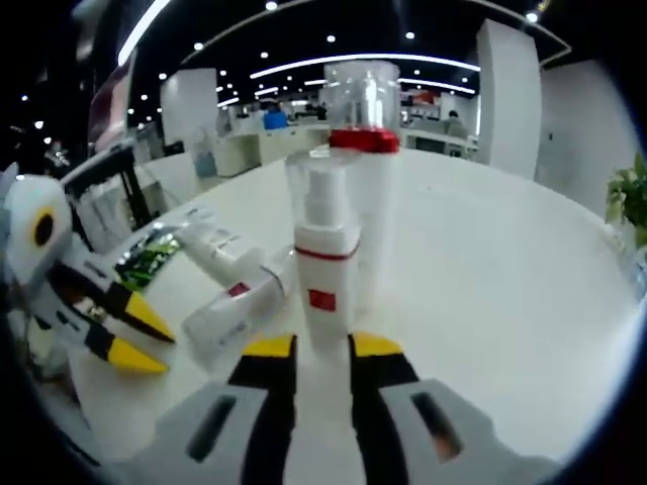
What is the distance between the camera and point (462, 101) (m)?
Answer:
3.340
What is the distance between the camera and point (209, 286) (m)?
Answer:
0.189
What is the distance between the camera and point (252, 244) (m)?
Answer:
0.199
